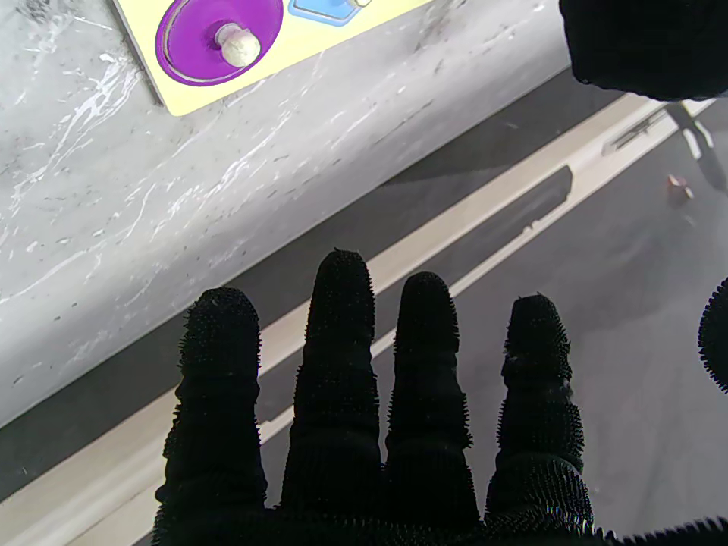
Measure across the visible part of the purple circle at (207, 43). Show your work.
True size ~ 4.5 cm
Edge pixels: (156, 43), (273, 43)
Apparent size = 273 - 156 = 117 px
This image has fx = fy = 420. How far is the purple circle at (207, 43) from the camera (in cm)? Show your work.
Depth = focal length * true size / apparent size = 420 * 4.5 / 117 = 16.2 cm
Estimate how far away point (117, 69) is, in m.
0.14
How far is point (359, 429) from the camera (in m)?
0.09
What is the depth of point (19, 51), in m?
0.11
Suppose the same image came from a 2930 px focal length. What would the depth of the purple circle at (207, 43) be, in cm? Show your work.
Depth = focal length * true size / apparent size = 2930 * 4.5 / 117 = 112.7 cm
